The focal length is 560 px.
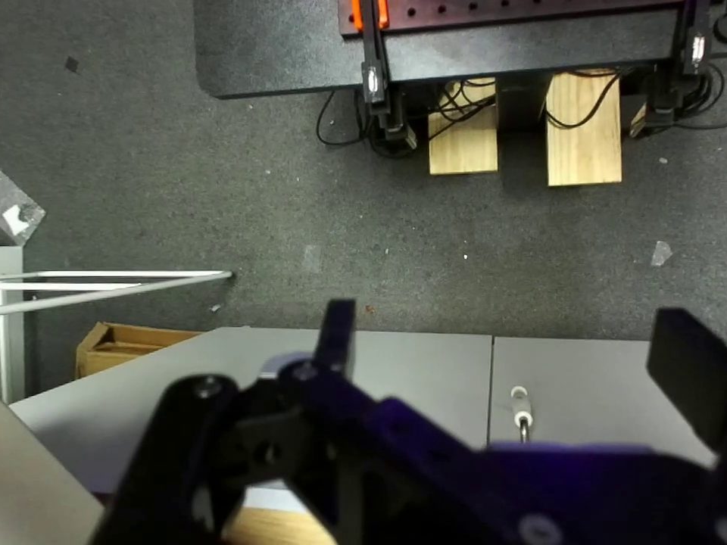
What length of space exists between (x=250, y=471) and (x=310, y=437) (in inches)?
0.62

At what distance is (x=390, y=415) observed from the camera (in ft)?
0.312

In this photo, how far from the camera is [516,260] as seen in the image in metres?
1.007

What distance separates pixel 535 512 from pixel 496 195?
0.986 metres

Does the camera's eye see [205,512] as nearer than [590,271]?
Yes

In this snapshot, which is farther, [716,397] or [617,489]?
[716,397]

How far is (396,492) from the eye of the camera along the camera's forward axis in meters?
0.085

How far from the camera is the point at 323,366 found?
4.75 inches

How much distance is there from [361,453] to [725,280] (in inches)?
40.64

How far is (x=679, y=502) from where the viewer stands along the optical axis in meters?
0.082

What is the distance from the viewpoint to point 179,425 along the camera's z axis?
3.89 inches

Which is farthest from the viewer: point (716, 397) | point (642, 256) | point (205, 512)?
point (642, 256)

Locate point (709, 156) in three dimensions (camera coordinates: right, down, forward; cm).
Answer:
(58.7, -19.8, 91.9)

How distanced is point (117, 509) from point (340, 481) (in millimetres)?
36

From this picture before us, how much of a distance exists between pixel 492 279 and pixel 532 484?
3.161 feet

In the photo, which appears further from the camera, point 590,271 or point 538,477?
point 590,271

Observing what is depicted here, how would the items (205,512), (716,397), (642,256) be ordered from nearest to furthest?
(205,512) < (716,397) < (642,256)

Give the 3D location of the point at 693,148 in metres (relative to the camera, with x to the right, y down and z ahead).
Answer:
(0.563, -0.212, 0.924)

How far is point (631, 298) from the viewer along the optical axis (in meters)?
0.957

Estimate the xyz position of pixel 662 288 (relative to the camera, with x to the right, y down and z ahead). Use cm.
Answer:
(52.0, 2.7, 94.4)

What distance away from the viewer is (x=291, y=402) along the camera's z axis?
11.0 centimetres

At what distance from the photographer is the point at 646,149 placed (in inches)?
37.11

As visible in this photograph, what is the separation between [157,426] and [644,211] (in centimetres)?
100.7
